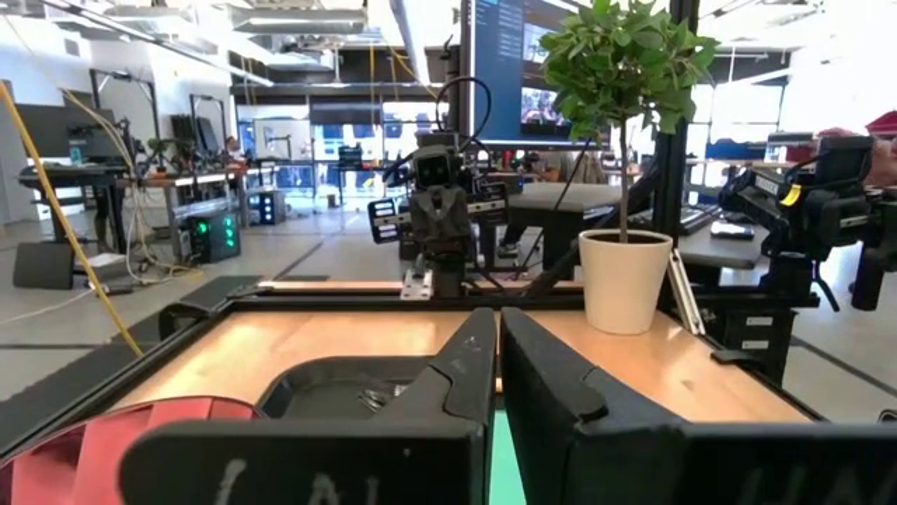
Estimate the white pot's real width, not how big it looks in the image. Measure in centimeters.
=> 10.7 centimetres
